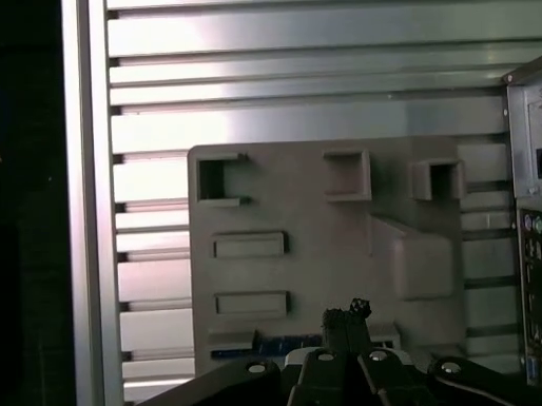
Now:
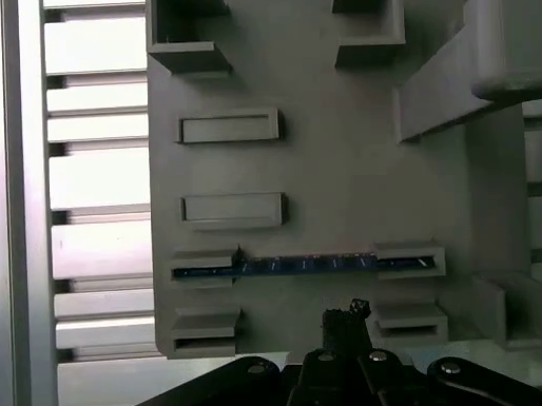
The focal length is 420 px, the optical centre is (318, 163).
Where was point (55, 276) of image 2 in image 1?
[123, 350]
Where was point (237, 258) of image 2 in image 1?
[255, 340]
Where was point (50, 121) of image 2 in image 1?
[117, 236]
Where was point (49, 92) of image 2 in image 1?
[116, 215]
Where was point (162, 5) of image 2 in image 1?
[203, 170]
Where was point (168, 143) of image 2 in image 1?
[205, 258]
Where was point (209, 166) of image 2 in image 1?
[234, 271]
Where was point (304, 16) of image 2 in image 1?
[302, 162]
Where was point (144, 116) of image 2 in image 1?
[186, 234]
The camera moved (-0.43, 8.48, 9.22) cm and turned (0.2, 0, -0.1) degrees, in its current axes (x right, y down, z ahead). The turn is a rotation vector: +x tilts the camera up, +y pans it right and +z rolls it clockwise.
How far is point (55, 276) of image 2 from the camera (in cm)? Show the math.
Same point in image 1: (123, 350)
Lens distortion: small
With the camera's turn undone = (123, 350) rotated by (-0.2, 0, 0.1) degrees = (122, 351)
Disparity in y = 351 − 276 = 75 px
Pixels from centre = 351 − 163 = 188 px
Depth = (focal length × move down − pixels from centre × move ahead) / disparity = (420 × 8.48 − 188 × 9.22) / 75 = (3561.6 − 1733.36) / 75 = 1828.24 / 75 = 24.4 cm
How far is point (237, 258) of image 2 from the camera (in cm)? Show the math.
Same point in image 1: (255, 340)
Lens distortion: small
With the camera's turn undone = (255, 340) rotated by (-0.2, 0, 0.1) degrees = (255, 342)
Disparity in y = 342 − 258 = 84 px
Pixels from centre = 342 − 163 = 179 px
Depth = (focal length × move down − pixels from centre × move ahead) / disparity = (420 × 8.48 − 179 × 9.22) / 84 = (3561.6 − 1650.38) / 84 = 1911.22 / 84 = 22.8 cm
